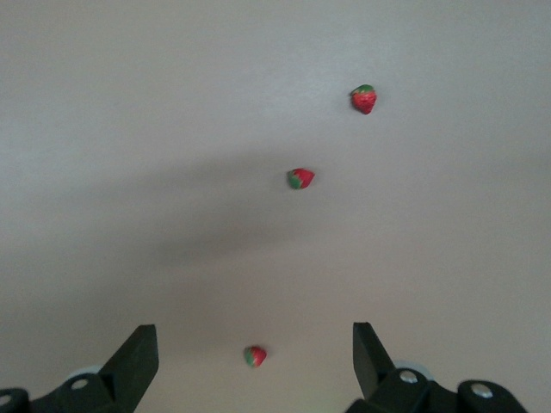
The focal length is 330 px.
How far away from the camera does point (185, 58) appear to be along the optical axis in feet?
1.481

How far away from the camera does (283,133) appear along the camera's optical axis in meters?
0.480

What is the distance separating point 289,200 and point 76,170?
318 millimetres

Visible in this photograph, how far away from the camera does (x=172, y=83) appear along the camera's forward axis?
459 mm

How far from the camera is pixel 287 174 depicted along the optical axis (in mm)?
494

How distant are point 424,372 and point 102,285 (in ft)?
1.884

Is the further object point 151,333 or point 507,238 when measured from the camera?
point 507,238

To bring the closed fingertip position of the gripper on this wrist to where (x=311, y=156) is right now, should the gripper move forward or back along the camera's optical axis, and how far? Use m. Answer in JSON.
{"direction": "forward", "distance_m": 0.325}

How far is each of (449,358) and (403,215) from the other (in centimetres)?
28.9

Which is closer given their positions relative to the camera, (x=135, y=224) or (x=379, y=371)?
(x=379, y=371)

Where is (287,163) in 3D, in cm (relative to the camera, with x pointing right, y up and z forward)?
(1.5, 6.6, 49.1)

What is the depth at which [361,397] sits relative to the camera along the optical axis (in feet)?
1.993

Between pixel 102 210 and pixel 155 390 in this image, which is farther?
pixel 155 390

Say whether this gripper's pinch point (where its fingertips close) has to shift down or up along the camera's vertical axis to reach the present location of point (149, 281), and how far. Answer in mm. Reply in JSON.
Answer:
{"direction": "down", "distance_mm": 59}

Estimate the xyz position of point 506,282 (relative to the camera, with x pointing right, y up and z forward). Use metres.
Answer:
(0.382, -0.125, 0.550)

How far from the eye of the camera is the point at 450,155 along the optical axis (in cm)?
49.3

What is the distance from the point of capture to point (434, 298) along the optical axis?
0.555 m

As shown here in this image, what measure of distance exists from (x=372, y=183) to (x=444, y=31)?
227mm

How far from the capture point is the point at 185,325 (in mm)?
557

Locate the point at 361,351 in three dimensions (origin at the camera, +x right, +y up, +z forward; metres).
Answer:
(0.034, -0.059, 0.135)

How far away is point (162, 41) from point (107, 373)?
17.50 inches

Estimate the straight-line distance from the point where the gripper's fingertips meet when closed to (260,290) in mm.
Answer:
387

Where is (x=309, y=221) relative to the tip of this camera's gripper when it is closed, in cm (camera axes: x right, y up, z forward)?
(6.0, 3.9, 35.1)

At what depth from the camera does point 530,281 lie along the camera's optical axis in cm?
55.1

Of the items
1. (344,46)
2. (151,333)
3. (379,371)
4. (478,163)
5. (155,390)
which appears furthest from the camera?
(155,390)

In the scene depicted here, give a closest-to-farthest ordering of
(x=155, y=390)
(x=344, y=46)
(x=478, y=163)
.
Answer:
(x=344, y=46) < (x=478, y=163) < (x=155, y=390)

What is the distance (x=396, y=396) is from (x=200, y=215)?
1.449 ft
